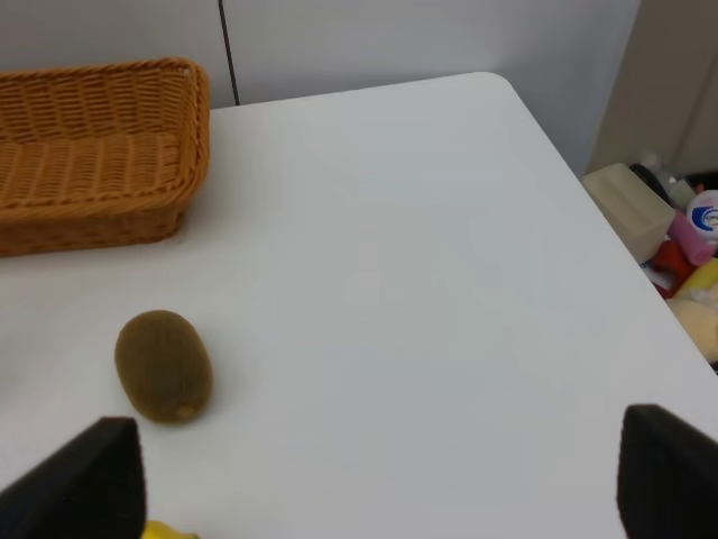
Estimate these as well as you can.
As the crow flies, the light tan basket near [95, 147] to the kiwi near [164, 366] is 27.2 centimetres.
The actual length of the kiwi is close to 7.1 centimetres.
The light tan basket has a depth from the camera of 58.4 centimetres.
